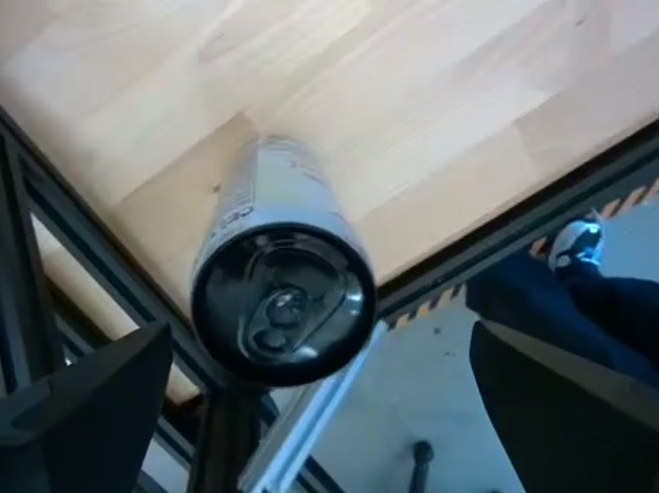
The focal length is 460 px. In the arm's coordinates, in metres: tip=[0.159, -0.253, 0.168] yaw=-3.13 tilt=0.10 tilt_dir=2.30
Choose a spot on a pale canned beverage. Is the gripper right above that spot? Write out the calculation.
Pale canned beverage: at (281, 276)
Where the gripper would land: (303, 286)
Gap right in the picture ~ -0.006 m
Gap up in the picture ~ 0.003 m
Picture right, in the arm's axes = (cos(yaw), sin(yaw)) = (cos(-3.13), sin(-3.13)) = (-1.000, -0.012)
Picture up, in the arm's axes = (-sin(yaw), cos(yaw)) = (0.012, -1.000)
Move = gap right * picture right + gap up * picture up = -0.006 * (-1.000, -0.012) + 0.003 * (0.012, -1.000) = (0.006, -0.003) m
New position = tip + move = (0.159, -0.253) + (0.006, -0.003) = (0.165, -0.256) m
Distance to move = sqrt(0.006**2 + (-0.003)**2) = 0.007 m
Lined up (within 0.02 m)? 0.007 < 0.02, so yes
